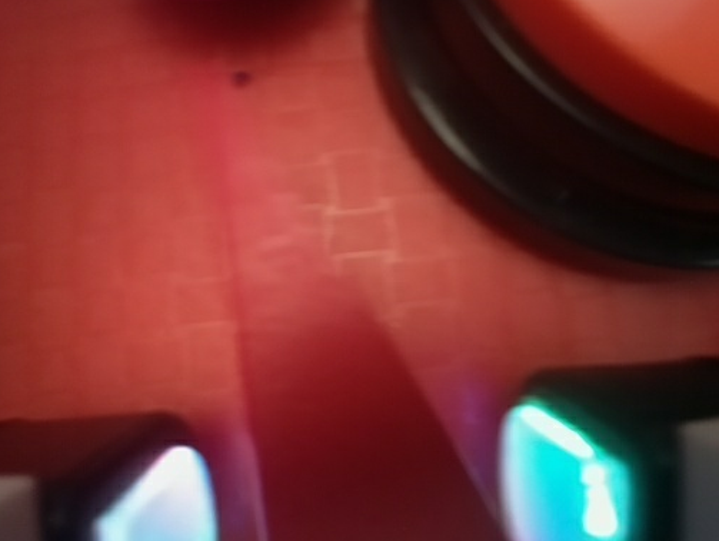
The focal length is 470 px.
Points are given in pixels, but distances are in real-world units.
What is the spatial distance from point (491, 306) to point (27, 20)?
0.098 metres

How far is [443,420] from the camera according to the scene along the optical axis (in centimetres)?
7.0

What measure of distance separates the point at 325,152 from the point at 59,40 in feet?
0.177

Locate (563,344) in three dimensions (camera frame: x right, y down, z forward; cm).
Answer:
(3.1, 1.1, 7.2)

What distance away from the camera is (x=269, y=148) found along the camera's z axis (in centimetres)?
7.7

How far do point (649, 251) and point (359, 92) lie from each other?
0.050 m

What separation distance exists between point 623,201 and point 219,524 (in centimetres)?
7.2

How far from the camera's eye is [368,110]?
78mm

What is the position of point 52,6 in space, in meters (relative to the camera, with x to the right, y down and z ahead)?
(-0.057, -0.049, 0.082)

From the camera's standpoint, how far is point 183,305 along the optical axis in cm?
7.3

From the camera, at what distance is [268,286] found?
73mm

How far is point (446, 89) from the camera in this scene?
0.062 metres

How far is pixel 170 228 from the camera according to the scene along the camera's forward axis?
7.5 centimetres

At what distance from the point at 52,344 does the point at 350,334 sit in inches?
1.86

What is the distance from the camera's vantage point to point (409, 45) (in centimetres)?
6.4

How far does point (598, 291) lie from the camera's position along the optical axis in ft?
0.239

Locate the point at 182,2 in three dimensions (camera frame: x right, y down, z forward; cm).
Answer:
(-3.2, -4.8, 8.2)

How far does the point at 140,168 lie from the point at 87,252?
0.053ft
